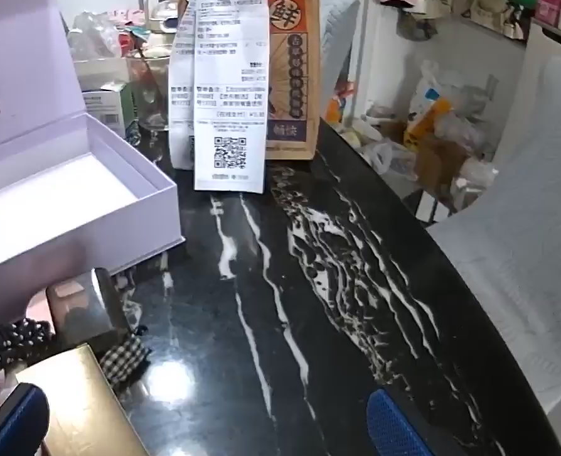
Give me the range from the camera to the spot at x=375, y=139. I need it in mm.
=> 2042
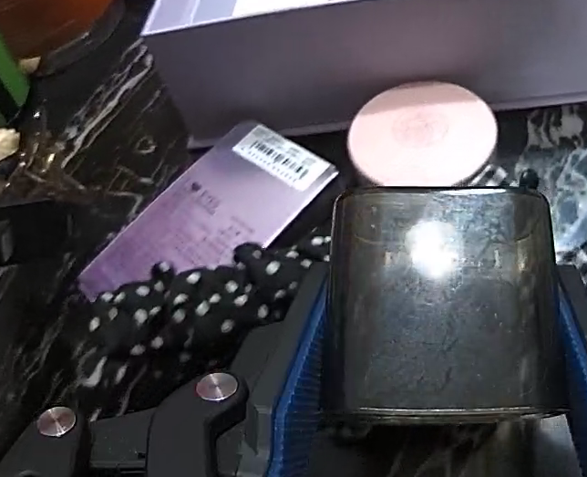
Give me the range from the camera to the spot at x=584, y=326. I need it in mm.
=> 88
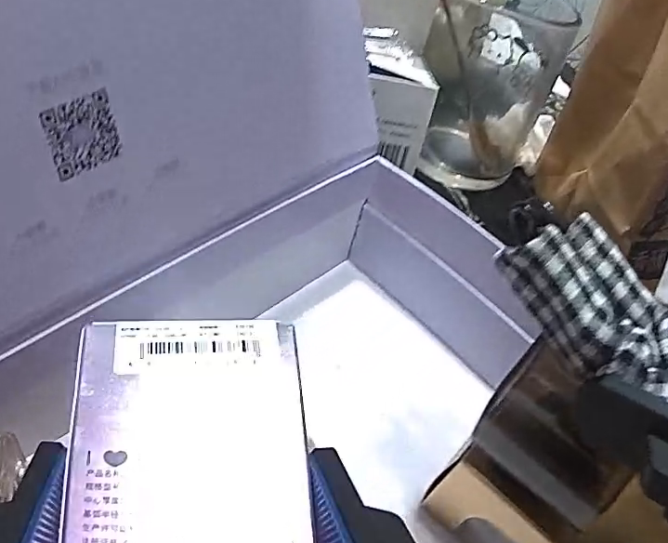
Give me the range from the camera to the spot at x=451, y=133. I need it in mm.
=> 315
